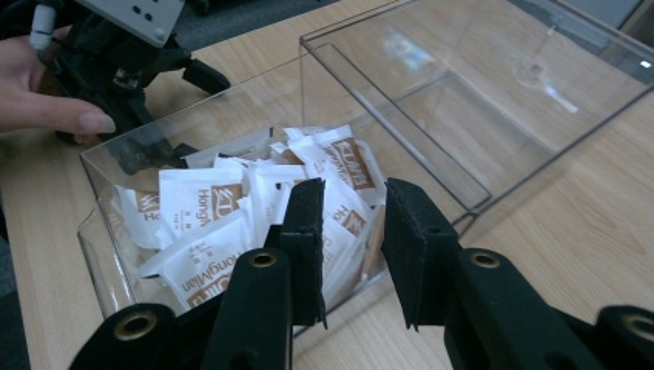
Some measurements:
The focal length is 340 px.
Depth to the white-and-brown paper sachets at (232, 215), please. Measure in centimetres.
18.6 centimetres
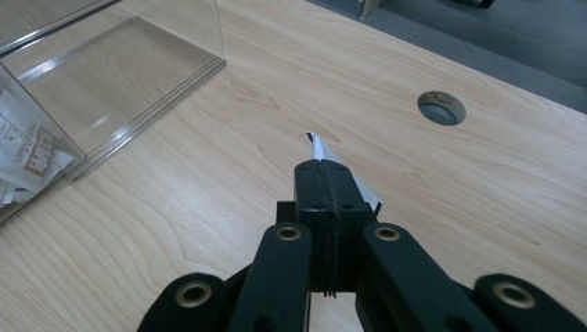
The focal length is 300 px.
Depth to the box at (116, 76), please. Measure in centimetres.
31.7 centimetres
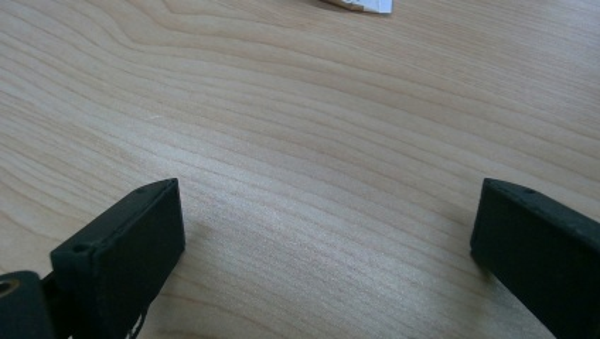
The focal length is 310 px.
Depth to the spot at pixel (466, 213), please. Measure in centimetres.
10.4 centimetres
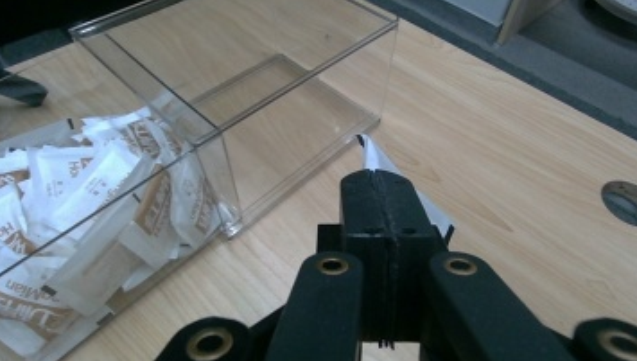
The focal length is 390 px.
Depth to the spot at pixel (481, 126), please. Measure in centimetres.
38.5 centimetres
